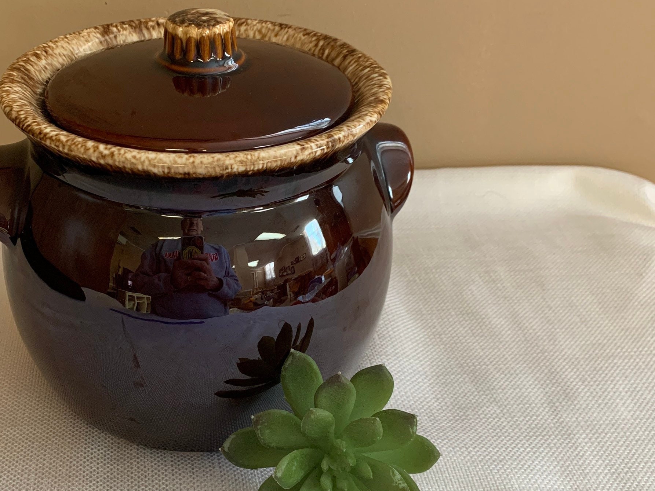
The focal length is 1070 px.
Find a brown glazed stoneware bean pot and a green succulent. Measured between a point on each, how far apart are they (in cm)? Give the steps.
Brown glazed stoneware bean pot: pixel (193, 217), depth ≈ 42.1 cm
Green succulent: pixel (333, 460), depth ≈ 43.5 cm
Difference in the image plane ≈ 11.3 cm
Depth difference = 43.5 - 42.1 = 1.4 cm
Total distance = √(difference in the image plane² + depth difference²) = √(11.3² + 1.4²) = 11.4 cm
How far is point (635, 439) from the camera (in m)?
0.520
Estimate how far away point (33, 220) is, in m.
0.451
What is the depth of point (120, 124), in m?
0.422
